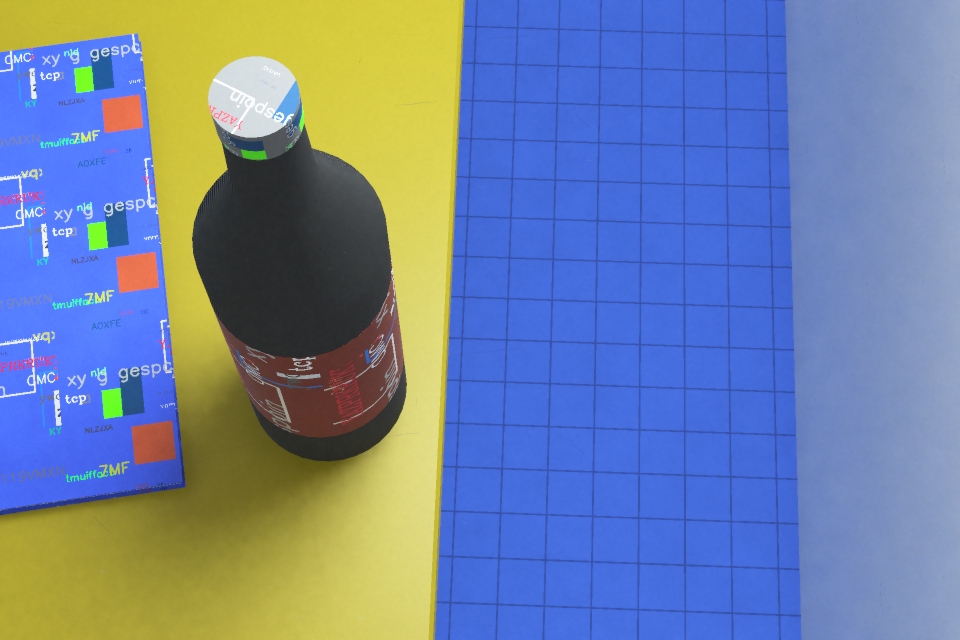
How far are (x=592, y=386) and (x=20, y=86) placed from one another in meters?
1.03

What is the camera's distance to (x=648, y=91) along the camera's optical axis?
6.516 feet

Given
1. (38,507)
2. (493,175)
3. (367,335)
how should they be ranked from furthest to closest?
1. (493,175)
2. (38,507)
3. (367,335)

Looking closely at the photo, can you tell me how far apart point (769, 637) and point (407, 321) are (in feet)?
3.29

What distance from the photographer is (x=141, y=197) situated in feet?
2.92

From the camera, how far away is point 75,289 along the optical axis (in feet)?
2.87

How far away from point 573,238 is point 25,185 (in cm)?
108.2

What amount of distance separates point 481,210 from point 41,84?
1047 mm

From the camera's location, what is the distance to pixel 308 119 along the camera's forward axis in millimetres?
916

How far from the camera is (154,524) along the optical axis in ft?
2.76

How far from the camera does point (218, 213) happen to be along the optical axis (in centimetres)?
65.7

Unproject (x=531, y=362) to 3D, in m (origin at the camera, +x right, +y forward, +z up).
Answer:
(0.054, 1.874, -0.045)

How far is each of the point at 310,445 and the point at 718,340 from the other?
43.53 inches

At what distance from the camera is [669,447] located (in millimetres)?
1840

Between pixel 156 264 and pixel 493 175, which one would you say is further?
pixel 493 175

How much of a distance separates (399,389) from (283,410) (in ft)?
0.23

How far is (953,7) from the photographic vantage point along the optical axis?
1240mm

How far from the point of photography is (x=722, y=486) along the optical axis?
1.83 metres

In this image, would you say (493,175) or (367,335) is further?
(493,175)

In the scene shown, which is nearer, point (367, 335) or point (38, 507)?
point (367, 335)

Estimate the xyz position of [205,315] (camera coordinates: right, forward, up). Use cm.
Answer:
(-13.6, 87.8, 0.2)

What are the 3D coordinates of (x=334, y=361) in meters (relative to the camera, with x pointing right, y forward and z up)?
(-0.059, 0.724, -0.017)

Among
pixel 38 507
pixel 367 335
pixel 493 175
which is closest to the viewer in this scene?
pixel 367 335
